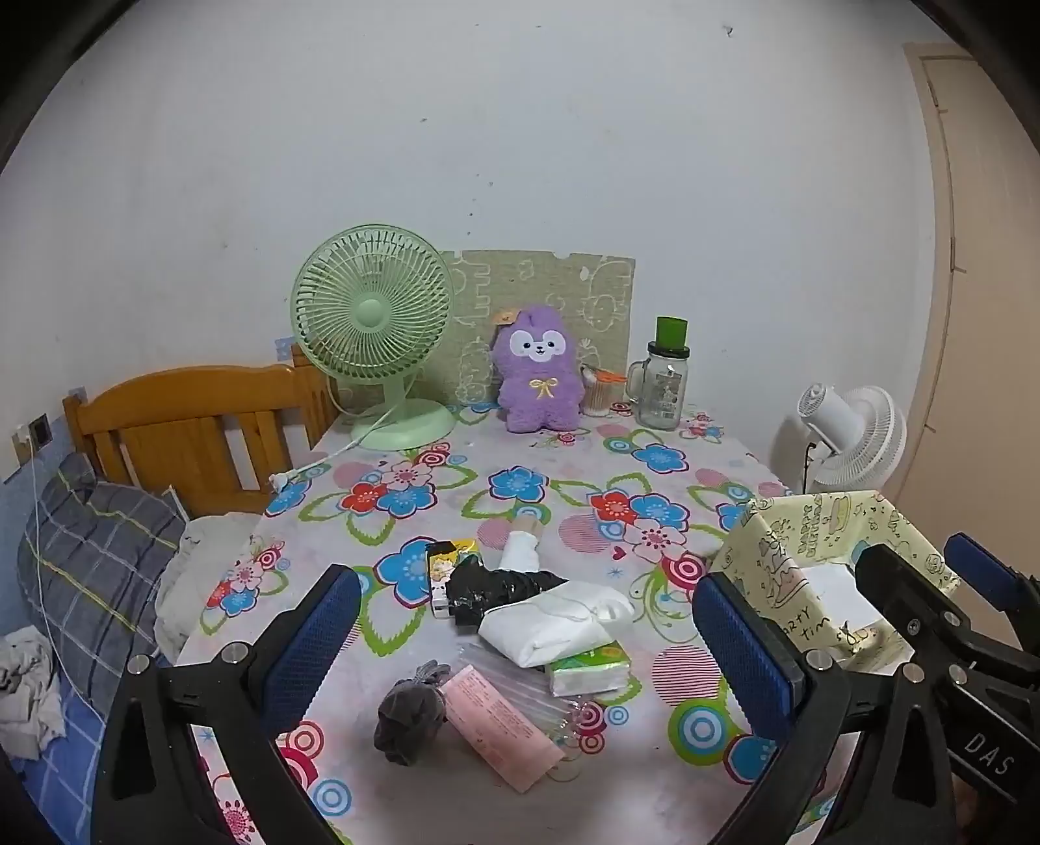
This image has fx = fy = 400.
Looking at this photo, is the pink packet or the purple plush toy farther from where the picture was taken?

The purple plush toy

Looking at this photo, is the grey cloth at <413, 714> or the green fan farther from where the picture was taken?

The green fan

Looking at the purple plush toy, how wide is it? Report lengths in cm.

12.2 cm

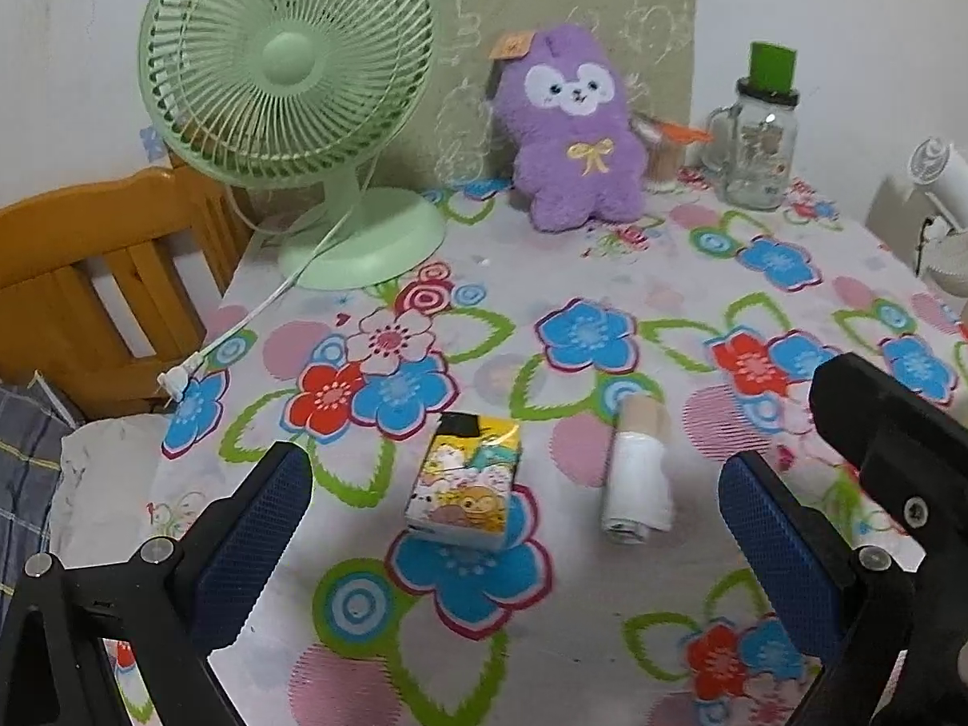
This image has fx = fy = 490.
Looking at this photo, is the green desk fan or the purple plush farther from where the picture was taken?

The purple plush

Looking at the yellow cartoon-printed tissue pack, how wide is it? Report lengths in cm.

4.9 cm

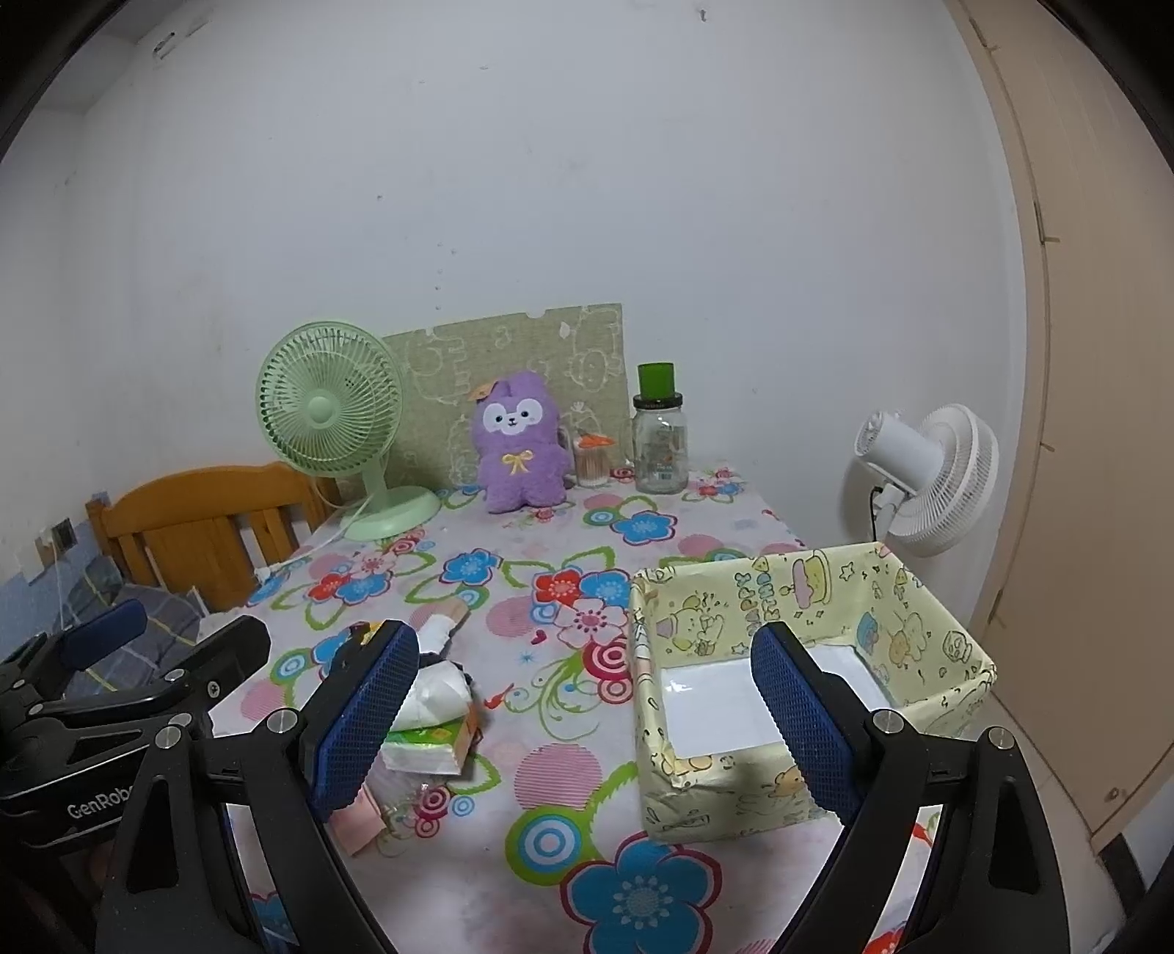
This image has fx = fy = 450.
Looking at this photo, is the green desk fan at <328, 382> or the white fan at <939, 468> farther from where the picture was taken?

The white fan

